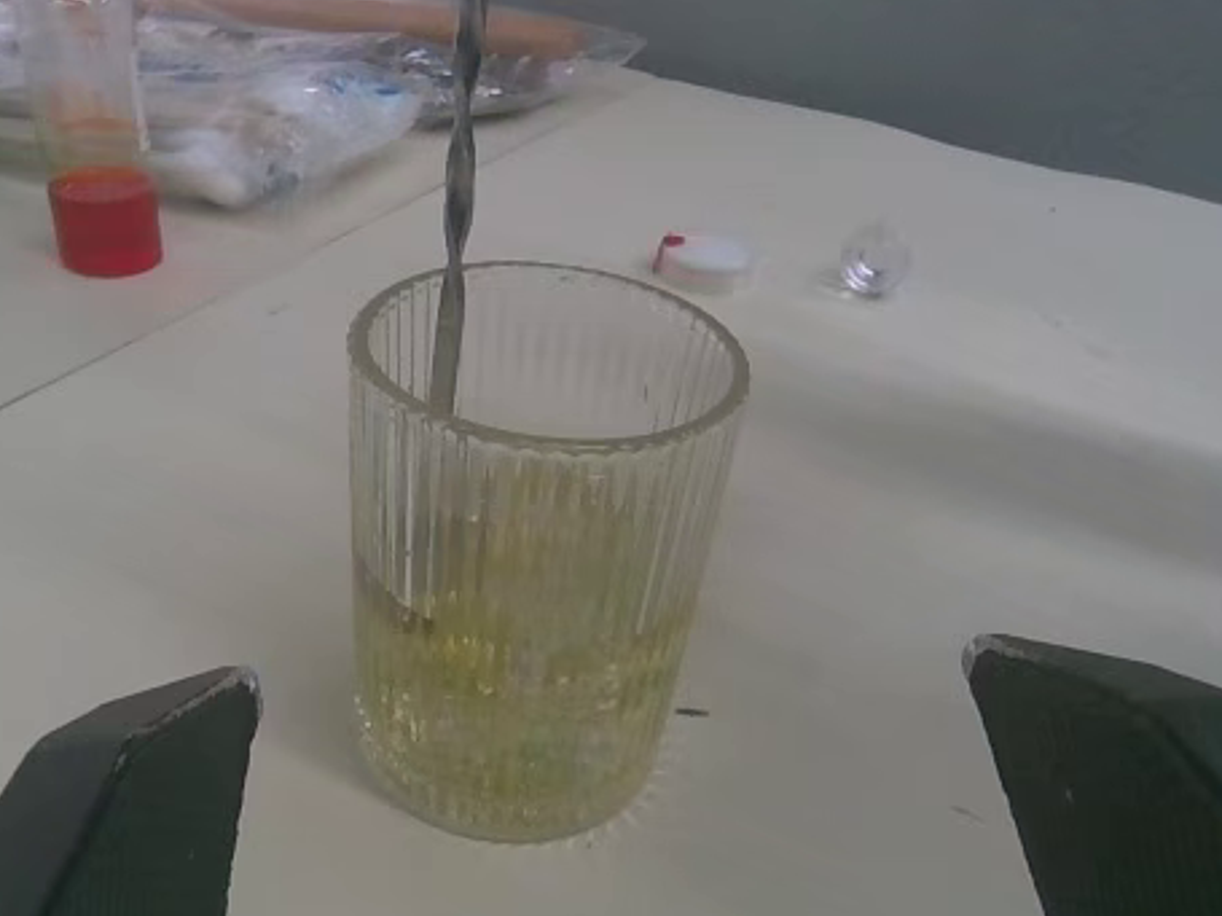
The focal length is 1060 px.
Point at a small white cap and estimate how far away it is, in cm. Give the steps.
Position in the image: (699, 261)
Endpoints: (653, 263), (753, 263)
Size in pixels = 753 - 653 = 100 px
Physical size ≈ 4.0 cm
Distance = focal length · physical size / size in pixels = 1060 · 4.0 / 100 = 42.4 cm
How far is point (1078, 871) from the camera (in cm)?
8.2
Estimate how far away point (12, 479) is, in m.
0.287
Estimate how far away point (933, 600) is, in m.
0.271
